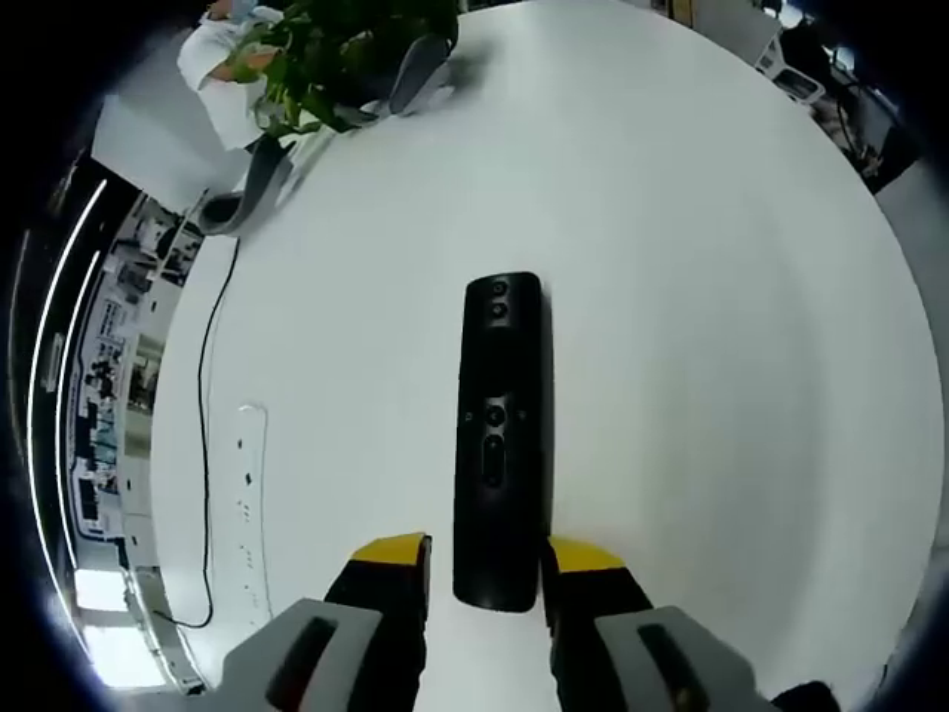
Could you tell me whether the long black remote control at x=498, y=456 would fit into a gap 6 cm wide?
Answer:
yes
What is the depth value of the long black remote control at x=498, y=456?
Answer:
123 mm
